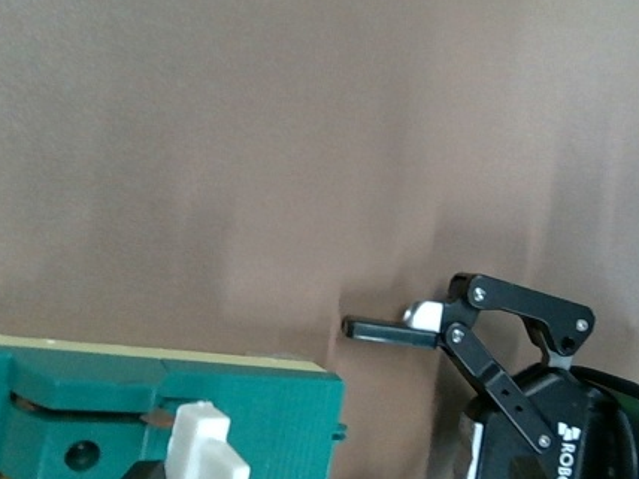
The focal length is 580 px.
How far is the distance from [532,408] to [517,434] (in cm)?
1.3

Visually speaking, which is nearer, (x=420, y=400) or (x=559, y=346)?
(x=559, y=346)

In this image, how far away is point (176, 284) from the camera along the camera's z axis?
0.219 m

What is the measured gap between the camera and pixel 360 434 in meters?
0.259

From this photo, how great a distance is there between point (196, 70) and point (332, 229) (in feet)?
0.266

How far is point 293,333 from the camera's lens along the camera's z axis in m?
0.241

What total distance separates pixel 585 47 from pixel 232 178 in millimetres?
215

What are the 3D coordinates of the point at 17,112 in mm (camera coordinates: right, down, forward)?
(-95, -40, 194)

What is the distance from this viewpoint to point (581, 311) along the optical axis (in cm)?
23.3

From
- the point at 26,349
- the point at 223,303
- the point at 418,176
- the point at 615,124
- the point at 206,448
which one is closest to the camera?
the point at 206,448

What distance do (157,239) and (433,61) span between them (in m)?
0.146

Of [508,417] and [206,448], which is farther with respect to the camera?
[508,417]

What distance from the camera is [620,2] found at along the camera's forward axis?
0.319 m

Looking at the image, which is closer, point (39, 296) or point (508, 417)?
point (39, 296)

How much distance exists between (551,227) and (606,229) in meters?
0.048

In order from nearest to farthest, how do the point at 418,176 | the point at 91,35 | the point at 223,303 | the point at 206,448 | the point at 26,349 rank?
the point at 206,448 < the point at 26,349 < the point at 91,35 < the point at 223,303 < the point at 418,176

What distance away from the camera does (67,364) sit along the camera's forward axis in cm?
17.4

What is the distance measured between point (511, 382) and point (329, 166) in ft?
0.384

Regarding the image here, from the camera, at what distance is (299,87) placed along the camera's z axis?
9.30 inches

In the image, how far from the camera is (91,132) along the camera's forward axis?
0.670 feet

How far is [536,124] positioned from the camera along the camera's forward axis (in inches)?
11.64

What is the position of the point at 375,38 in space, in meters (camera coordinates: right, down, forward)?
(0.025, -0.087, 0.250)

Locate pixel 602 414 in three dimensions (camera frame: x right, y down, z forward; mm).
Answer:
(119, 74, 230)
